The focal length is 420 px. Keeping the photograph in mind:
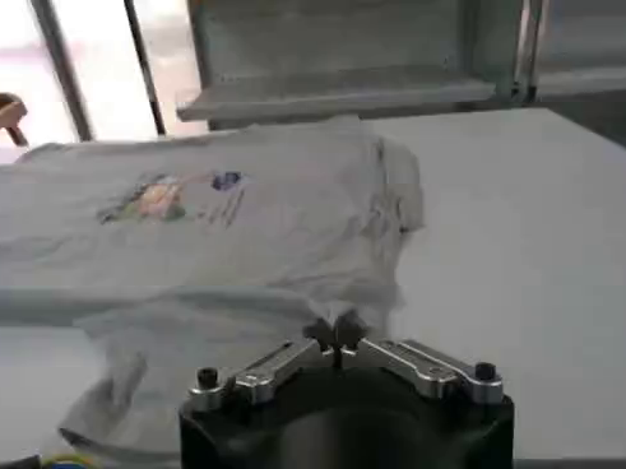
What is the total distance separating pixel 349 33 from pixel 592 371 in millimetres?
1406

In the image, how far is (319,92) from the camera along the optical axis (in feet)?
4.26

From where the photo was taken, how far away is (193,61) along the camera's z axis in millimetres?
1657

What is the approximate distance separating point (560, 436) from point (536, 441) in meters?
0.01

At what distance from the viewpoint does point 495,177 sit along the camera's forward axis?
1.630ft

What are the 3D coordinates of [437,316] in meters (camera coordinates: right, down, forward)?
(0.089, 0.059, 0.295)

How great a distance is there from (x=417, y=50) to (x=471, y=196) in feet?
3.80

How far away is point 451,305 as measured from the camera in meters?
0.30

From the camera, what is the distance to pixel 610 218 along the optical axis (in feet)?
1.26

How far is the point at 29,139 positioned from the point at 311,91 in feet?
4.67

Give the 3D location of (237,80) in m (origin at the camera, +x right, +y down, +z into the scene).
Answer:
(-0.270, -0.551, 1.504)

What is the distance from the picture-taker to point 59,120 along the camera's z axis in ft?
6.10

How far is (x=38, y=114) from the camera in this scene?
6.090ft

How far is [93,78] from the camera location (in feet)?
5.77

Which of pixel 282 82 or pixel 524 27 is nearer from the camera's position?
pixel 524 27

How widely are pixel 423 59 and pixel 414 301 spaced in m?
1.35

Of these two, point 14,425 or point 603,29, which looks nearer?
point 14,425

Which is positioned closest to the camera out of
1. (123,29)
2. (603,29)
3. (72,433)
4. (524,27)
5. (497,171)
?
(72,433)

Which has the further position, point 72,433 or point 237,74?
point 237,74

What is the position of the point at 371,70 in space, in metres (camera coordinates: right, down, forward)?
(0.202, -0.562, 1.431)

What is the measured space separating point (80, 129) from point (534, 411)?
2.08m

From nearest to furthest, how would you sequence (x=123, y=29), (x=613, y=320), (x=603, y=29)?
(x=613, y=320) < (x=603, y=29) < (x=123, y=29)

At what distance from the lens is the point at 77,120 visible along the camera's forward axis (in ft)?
6.04
